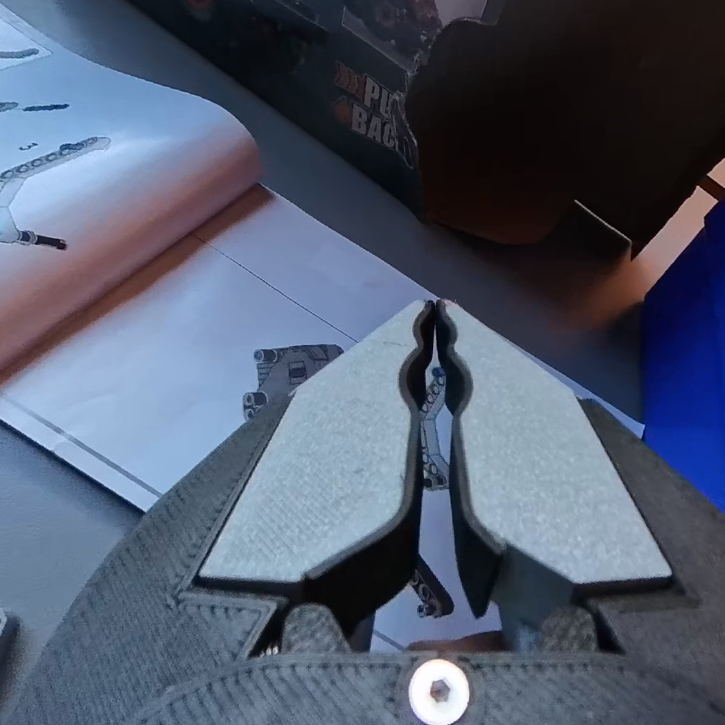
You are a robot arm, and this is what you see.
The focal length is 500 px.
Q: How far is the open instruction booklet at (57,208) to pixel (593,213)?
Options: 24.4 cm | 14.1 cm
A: 24.4 cm
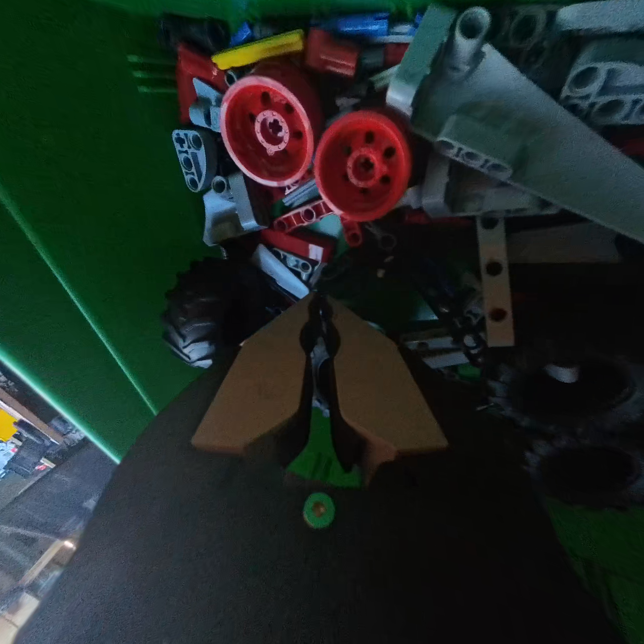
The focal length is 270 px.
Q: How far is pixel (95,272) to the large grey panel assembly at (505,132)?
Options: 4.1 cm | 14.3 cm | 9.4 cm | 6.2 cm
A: 14.3 cm
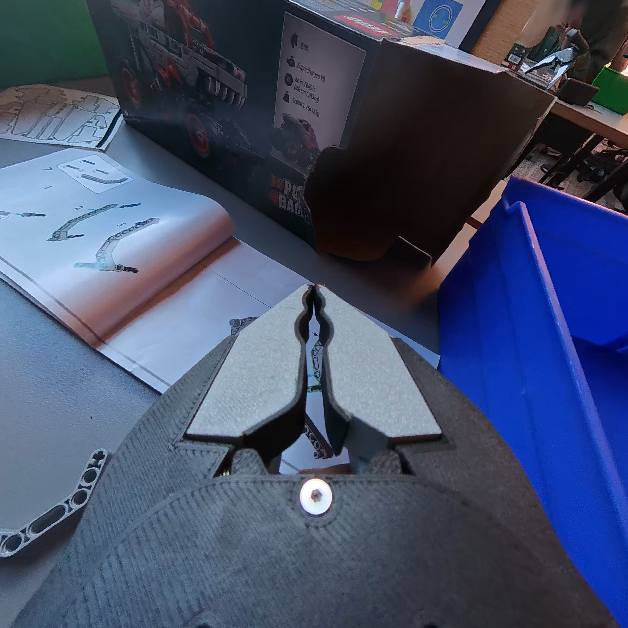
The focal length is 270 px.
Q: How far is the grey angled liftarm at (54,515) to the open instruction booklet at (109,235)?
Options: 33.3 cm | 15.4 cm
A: 15.4 cm
